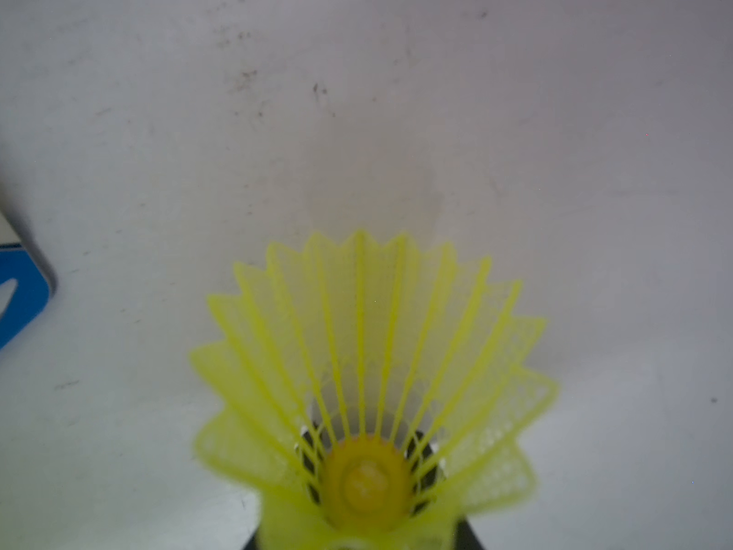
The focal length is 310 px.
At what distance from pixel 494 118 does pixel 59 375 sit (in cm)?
15.0

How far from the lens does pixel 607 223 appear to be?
3.60 inches

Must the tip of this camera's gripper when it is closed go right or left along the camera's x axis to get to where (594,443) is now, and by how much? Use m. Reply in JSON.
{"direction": "right", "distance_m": 0.077}

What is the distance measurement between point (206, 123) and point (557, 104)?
96 millimetres

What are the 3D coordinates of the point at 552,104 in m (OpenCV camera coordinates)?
(0.051, -0.043, 0.085)

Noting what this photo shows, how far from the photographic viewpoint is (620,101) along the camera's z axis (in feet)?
0.281

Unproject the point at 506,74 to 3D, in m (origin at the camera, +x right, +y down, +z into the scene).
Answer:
(0.037, -0.050, 0.084)

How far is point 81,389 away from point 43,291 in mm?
31

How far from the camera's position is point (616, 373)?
100mm

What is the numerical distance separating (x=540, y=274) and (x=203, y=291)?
101 mm

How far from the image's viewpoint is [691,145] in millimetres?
88

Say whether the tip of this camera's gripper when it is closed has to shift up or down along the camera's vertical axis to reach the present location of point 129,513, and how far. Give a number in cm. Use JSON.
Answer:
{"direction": "down", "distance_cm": 2.7}

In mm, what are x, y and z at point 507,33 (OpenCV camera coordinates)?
(37, -59, 82)

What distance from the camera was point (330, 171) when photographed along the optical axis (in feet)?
0.286

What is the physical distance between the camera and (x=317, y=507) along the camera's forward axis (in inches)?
3.06

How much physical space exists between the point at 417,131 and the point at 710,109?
0.080m

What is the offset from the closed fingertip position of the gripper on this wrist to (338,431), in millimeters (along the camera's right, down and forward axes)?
(-7, -3, 4)

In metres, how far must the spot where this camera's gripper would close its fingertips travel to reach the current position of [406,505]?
0.018

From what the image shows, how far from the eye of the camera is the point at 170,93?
82 mm

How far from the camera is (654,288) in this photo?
3.75 inches

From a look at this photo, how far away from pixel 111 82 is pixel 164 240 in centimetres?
4.1

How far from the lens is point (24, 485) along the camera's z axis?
102 millimetres

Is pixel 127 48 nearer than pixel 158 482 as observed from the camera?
Yes
